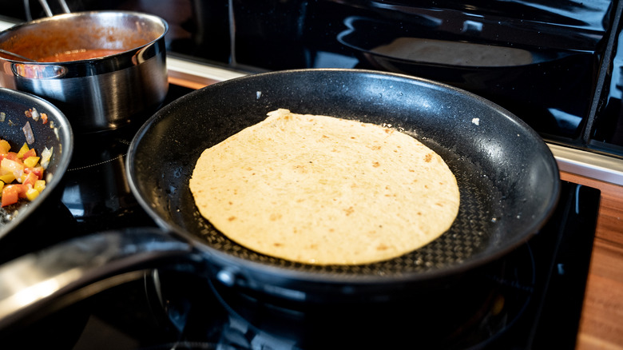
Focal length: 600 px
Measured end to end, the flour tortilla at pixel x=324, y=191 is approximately 177 mm.
